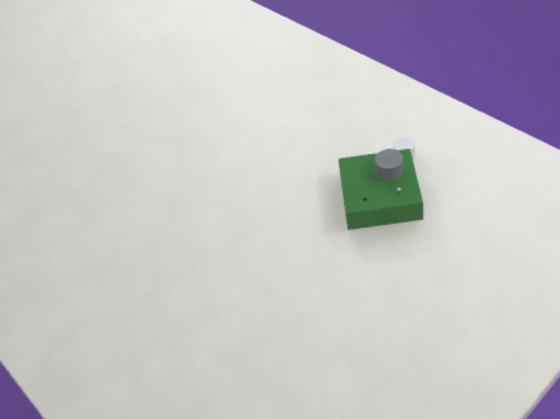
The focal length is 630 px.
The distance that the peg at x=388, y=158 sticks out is 2.5 cm.
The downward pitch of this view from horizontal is 47°.
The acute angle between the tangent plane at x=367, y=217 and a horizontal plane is 89°.
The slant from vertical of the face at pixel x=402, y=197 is 86°.
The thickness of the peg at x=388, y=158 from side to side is 4.1 cm.
